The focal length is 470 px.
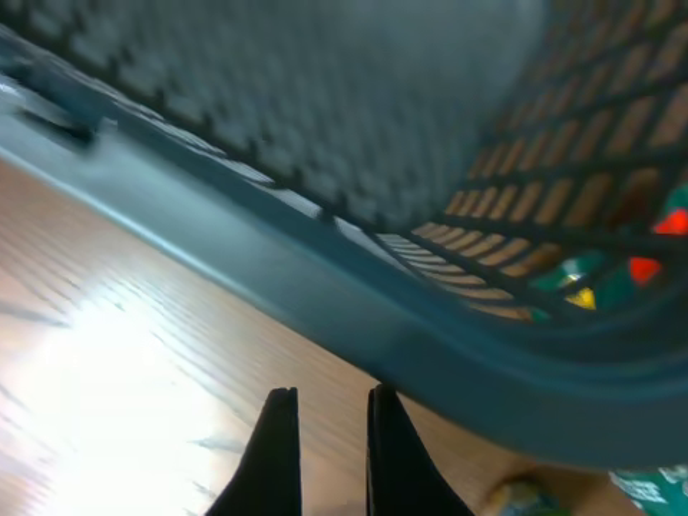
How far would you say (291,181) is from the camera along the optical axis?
33.1 cm

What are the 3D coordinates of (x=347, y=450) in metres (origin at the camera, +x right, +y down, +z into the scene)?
(0.003, 0.154, 0.372)

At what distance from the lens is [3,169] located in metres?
0.342

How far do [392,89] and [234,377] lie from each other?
248mm

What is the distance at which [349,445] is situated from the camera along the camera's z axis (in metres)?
0.372

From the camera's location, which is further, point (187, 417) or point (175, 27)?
point (187, 417)

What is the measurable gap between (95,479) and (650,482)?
0.412 metres

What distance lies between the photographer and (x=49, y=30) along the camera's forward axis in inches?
12.38

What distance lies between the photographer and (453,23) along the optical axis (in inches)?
13.16

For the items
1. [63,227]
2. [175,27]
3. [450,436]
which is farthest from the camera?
[450,436]

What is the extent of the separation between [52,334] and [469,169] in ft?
1.106

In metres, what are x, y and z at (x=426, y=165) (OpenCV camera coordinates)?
(0.060, -0.067, 0.339)

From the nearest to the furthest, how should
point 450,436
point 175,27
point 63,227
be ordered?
point 175,27
point 63,227
point 450,436

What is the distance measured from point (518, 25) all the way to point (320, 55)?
0.145m

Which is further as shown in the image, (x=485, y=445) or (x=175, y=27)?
(x=485, y=445)

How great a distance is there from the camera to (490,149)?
341 mm

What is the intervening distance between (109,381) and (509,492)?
327mm

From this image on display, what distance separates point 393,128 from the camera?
1.102ft

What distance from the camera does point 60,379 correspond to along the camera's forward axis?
1.155 ft

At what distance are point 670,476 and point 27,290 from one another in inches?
19.12

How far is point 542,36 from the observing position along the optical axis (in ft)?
1.103

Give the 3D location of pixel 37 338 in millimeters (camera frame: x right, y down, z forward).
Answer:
(-232, 61, 350)
